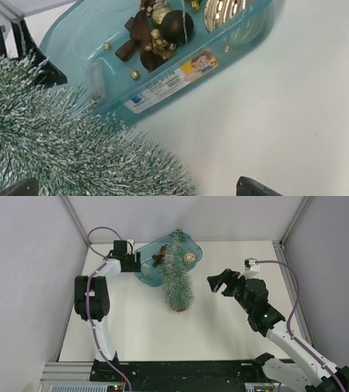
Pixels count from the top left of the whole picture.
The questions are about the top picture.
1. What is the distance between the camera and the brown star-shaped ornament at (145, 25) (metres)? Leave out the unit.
0.536
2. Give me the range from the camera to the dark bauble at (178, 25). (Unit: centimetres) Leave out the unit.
49.7
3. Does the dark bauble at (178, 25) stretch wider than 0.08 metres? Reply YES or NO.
NO
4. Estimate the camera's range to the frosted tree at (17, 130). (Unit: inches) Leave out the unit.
10.3
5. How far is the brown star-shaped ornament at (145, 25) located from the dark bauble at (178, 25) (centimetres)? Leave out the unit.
6.0
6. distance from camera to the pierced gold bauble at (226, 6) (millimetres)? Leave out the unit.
417
